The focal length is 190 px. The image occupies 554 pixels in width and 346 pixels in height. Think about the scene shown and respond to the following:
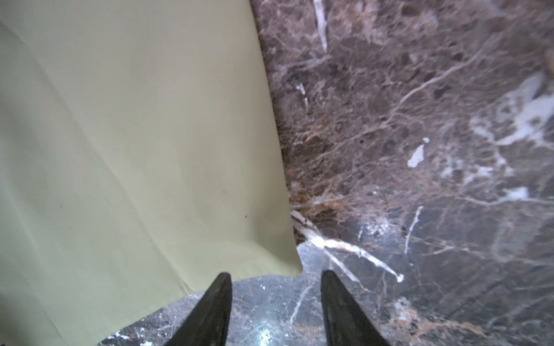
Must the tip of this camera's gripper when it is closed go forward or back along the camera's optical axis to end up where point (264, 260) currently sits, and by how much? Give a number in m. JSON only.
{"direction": "forward", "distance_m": 0.032}

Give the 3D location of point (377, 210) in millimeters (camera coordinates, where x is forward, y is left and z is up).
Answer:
(108, -56, -20)

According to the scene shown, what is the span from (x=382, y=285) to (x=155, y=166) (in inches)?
6.16

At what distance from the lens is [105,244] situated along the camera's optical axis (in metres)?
0.15

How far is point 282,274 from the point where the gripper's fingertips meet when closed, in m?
0.03

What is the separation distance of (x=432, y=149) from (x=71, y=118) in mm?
218

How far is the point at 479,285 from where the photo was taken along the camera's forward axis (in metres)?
0.11

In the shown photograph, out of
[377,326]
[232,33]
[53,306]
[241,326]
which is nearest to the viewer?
[232,33]

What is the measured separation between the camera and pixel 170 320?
0.16 metres

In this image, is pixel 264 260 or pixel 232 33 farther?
pixel 264 260

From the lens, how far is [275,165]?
0.370 feet

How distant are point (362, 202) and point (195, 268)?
12.0cm

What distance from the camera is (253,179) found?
0.381 ft

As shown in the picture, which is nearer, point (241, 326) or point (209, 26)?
point (209, 26)

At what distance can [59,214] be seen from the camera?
14.9 centimetres

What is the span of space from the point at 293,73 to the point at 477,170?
0.333ft

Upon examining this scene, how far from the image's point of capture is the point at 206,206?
4.90 inches

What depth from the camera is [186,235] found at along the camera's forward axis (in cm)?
13.2

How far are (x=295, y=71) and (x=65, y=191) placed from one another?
18.3 cm

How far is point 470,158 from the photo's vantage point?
0.309 feet

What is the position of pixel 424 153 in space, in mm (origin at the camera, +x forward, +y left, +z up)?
(97, -74, 9)

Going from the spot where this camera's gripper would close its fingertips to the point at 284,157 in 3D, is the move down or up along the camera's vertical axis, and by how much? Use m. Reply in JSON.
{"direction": "up", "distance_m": 0.058}

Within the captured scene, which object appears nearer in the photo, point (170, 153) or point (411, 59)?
point (411, 59)

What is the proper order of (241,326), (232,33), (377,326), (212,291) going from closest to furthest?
(212,291)
(232,33)
(377,326)
(241,326)

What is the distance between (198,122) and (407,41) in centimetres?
11.3

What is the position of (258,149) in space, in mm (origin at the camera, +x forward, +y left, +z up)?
(112, 11, 12)

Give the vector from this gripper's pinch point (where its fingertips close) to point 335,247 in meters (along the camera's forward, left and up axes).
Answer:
(0.023, -0.036, 0.008)
